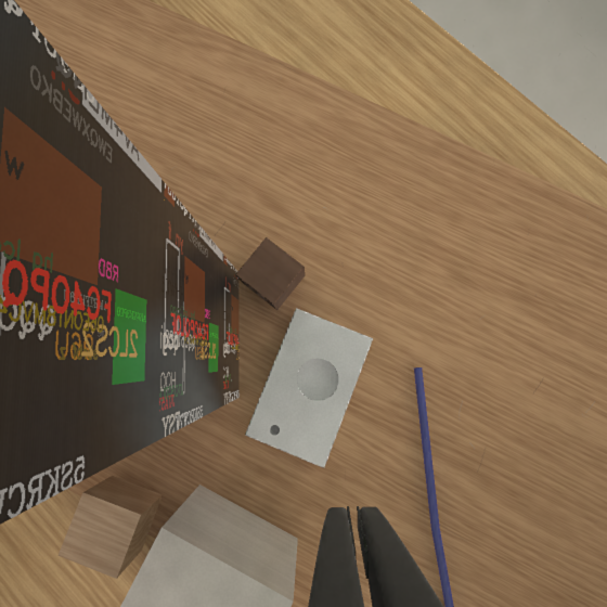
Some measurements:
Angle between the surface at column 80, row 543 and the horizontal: 0°
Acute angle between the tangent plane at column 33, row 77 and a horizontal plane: 90°
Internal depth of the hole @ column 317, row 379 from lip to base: 0.2 inches
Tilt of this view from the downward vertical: 8°
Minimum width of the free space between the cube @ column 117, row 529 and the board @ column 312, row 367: 2.0 inches
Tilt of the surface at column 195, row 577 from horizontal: 0°
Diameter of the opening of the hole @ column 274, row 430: 0.2 inches
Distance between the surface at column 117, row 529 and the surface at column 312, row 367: 4.3 inches
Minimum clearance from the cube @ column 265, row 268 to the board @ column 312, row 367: 0.3 inches
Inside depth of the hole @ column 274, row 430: 0.2 inches
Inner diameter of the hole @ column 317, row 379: 0.8 inches
